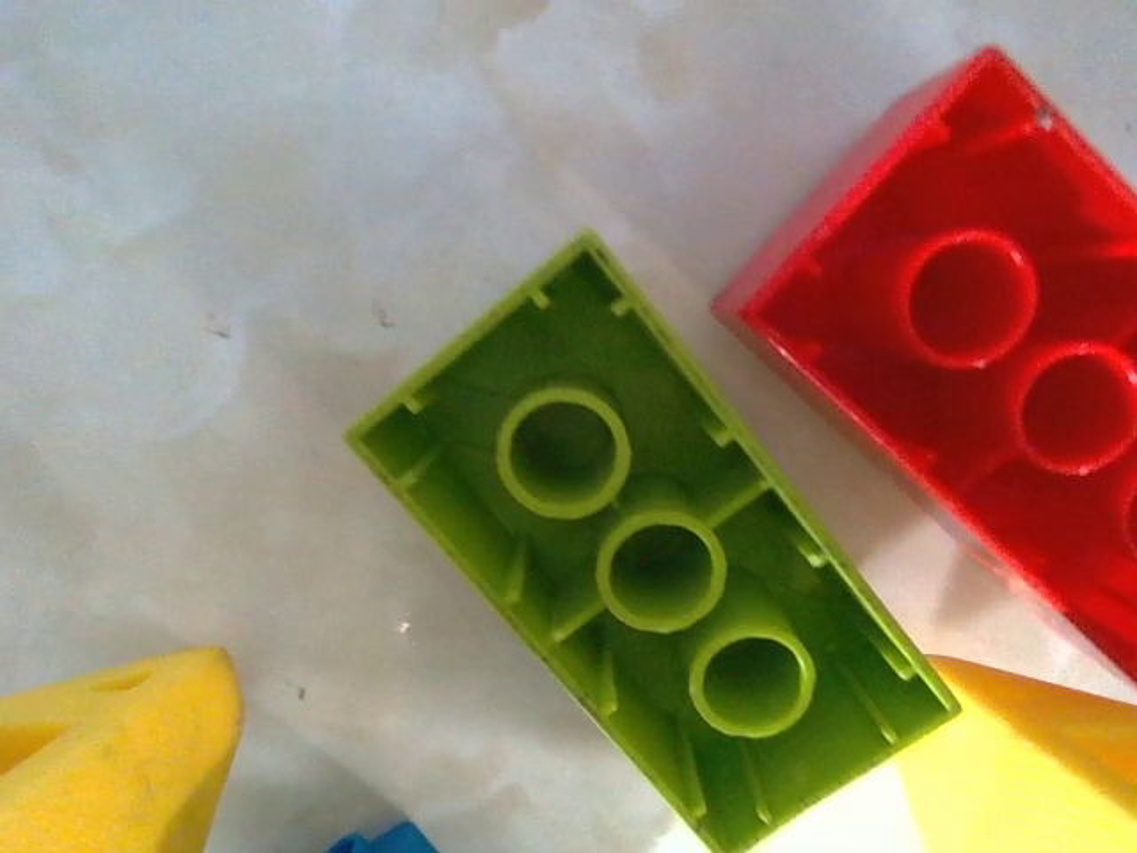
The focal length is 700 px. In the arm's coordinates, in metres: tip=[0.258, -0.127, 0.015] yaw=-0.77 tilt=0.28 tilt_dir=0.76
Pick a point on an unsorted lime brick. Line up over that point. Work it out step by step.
Unsorted lime brick: at (649, 569)
Going straight down, the gripper lands at: (562, 668)
Gap right in the image ~ 0.009 m
Gap up in the image ~ 0.019 m
Image right, in the arm's axes = (cos(yaw), sin(yaw)) = (cos(-0.77), sin(-0.77)) = (0.718, -0.696)
Image up, in the arm's axes = (-sin(yaw), cos(yaw)) = (0.696, 0.718)
Move = gap right * image right + gap up * image up = 0.009 * (0.718, -0.696) + 0.019 * (0.696, 0.718) = (0.020, 0.007) m
Goal = tip + move = (0.258, -0.127) + (0.020, 0.007) = (0.278, -0.120) m
Distance to move = sqrt(0.020**2 + 0.007**2) = 0.021 m
Lined up already (within 0.02 m)? 0.021 >= 0.02, so no
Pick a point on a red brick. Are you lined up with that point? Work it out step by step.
Red brick: at (970, 336)
Going straight down, the gripper lands at: (562, 668)
Gap right in the image ~ 0.039 m
Gap up in the image ~ 0.047 m
Image right, in the arm's axes = (cos(yaw), sin(yaw)) = (cos(-0.77), sin(-0.77)) = (0.718, -0.696)
Image up, in the arm's axes = (-sin(yaw), cos(yaw)) = (0.696, 0.718)
Move = gap right * image right + gap up * image up = 0.039 * (0.718, -0.696) + 0.047 * (0.696, 0.718) = (0.061, 0.007) m
Goal = tip + move = (0.258, -0.127) + (0.061, 0.007) = (0.319, -0.120) m
Distance to move = sqrt(0.061**2 + 0.007**2) = 0.061 m
Lined up (within 0.02 m)? 0.061 >= 0.02, so no
